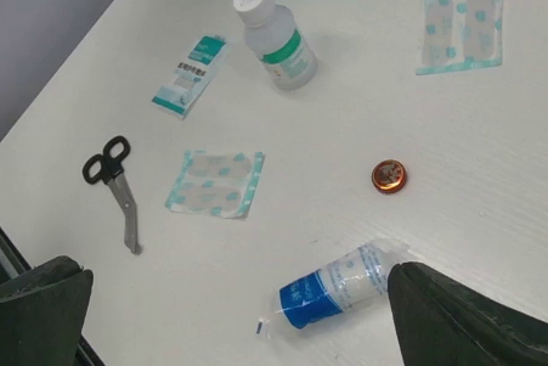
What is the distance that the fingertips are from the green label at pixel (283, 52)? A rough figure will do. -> My estimate: 13 inches.
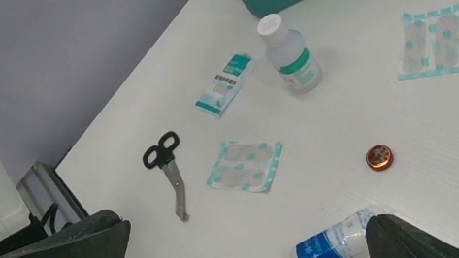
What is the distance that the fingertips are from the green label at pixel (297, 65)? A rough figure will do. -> My estimate: 14 inches.
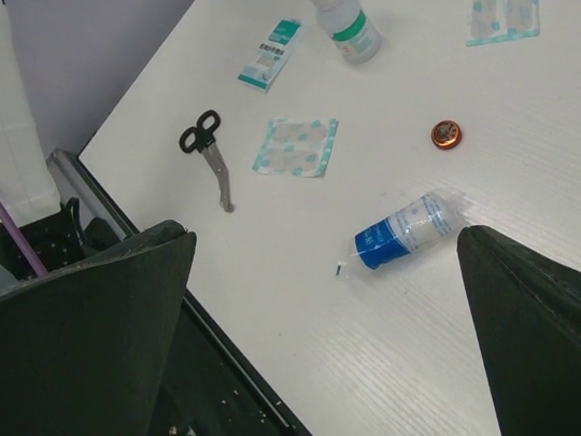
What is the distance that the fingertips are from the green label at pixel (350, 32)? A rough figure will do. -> My estimate: 13 inches.
